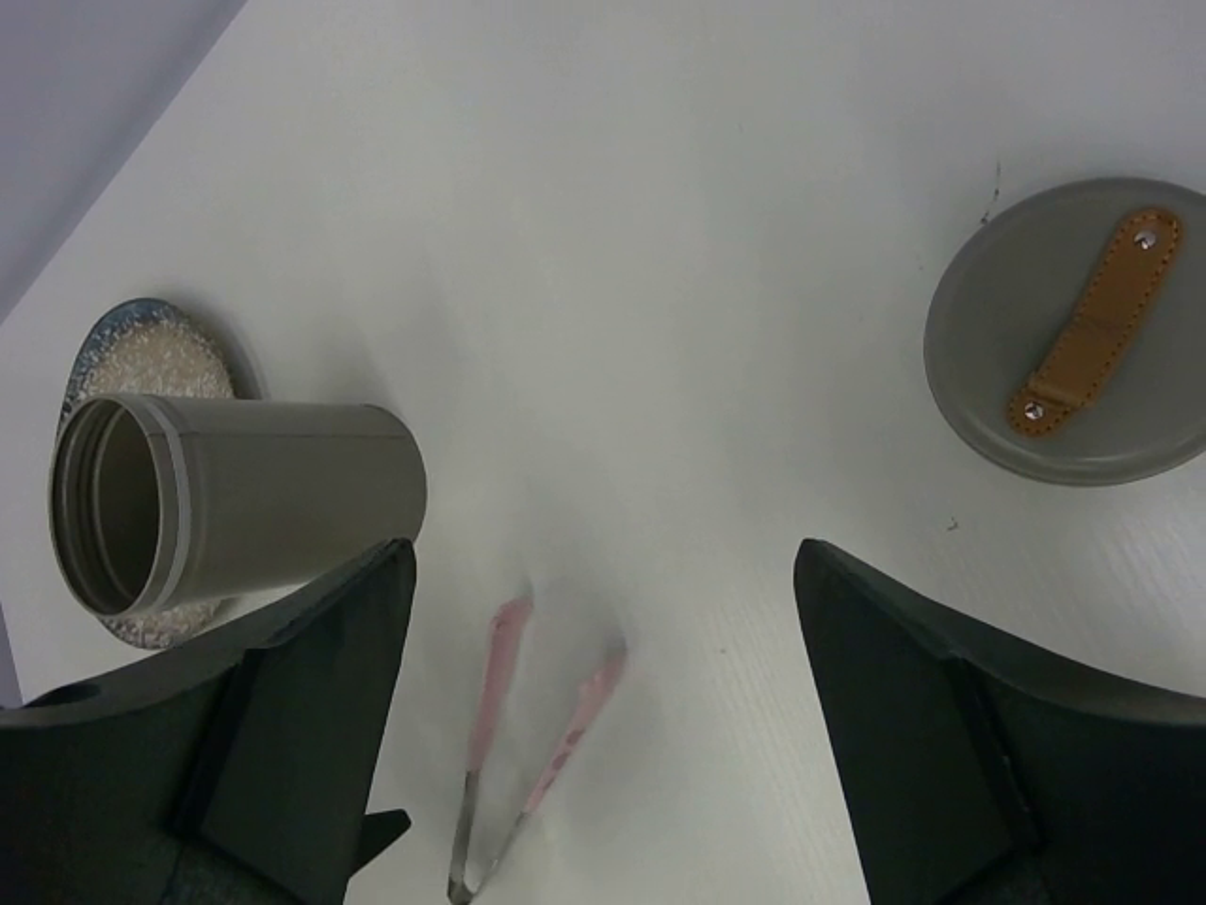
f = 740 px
In this image, is the grey lunch box narrower than 60 millimeters?
A. No B. Yes
Answer: A.
Give the 3D distance separating the lid at x=1069, y=330 and the grey lunch box at x=283, y=500.
A. 342 millimeters B. 160 millimeters
Answer: A.
I'd like to know which is nearer the camera: the lid or the grey lunch box.
A. the grey lunch box B. the lid
Answer: B.
